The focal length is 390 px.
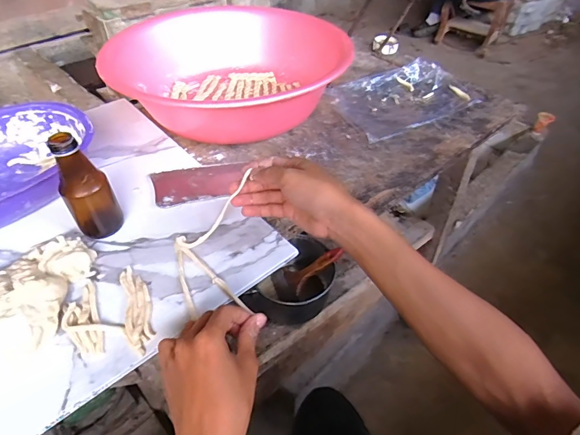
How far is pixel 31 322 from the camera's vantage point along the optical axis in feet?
1.266

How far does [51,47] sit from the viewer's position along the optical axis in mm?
1525

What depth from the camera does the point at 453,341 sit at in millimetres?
353

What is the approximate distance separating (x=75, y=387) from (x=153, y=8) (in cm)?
93.3

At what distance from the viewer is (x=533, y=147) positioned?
182.7 centimetres

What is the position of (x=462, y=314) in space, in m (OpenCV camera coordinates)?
(0.156, 0.087, 0.352)

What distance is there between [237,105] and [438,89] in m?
0.457

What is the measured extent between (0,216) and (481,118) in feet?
2.565

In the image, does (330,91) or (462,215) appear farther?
(462,215)

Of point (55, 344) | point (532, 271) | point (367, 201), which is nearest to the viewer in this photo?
point (55, 344)

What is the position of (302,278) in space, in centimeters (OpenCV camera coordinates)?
(2.7, 12.3, 79.7)

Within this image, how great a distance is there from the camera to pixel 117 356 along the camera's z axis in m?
0.387

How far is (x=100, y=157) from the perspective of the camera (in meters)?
0.617

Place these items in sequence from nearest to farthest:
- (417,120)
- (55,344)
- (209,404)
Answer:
(209,404) → (55,344) → (417,120)

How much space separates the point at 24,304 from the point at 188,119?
34.3 centimetres

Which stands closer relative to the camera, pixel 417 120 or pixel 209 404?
pixel 209 404

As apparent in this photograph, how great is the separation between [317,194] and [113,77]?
0.413 m

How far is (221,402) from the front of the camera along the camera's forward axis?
0.305 m

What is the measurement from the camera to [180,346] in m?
0.326

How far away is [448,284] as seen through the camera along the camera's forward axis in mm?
362

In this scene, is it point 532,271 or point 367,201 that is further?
point 532,271

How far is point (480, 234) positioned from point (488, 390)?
1.564 metres

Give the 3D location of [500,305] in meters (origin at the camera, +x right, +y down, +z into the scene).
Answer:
(0.870, 0.361, 1.603)
